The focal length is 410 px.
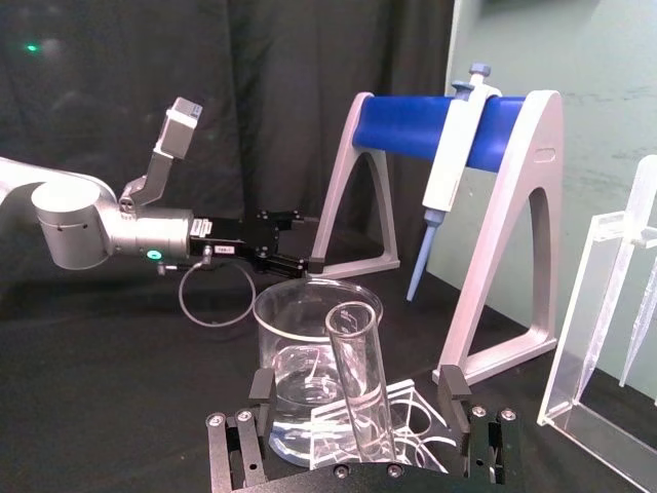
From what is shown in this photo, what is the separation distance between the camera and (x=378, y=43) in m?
0.890

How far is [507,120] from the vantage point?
36.2 centimetres

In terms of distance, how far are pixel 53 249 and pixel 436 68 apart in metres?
0.853

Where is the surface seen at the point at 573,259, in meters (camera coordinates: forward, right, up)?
(0.754, 0.461, -0.022)

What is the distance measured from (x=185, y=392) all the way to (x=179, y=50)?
0.656m

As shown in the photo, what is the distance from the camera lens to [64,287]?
0.576m

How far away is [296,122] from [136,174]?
0.354 meters

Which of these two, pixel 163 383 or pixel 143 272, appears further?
pixel 143 272

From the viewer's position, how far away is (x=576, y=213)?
0.735 metres

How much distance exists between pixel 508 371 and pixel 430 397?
0.318 feet

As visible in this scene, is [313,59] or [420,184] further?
[420,184]

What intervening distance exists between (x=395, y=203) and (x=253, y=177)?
14.05 inches

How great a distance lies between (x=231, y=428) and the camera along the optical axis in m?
0.133

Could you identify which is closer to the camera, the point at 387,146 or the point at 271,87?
the point at 387,146

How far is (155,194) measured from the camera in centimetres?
40.4

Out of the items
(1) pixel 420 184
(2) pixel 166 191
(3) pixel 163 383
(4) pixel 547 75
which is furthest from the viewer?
(1) pixel 420 184

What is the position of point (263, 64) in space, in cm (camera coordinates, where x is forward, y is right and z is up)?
(84.0, -13.4, 38.2)

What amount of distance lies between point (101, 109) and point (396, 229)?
70.3cm

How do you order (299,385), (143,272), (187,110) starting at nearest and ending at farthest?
(299,385)
(187,110)
(143,272)

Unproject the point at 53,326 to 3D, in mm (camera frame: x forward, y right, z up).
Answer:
(479, -328, -94)

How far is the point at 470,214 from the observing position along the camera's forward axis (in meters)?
0.967

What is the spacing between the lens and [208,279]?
609 mm

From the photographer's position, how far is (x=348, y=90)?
91.0 centimetres
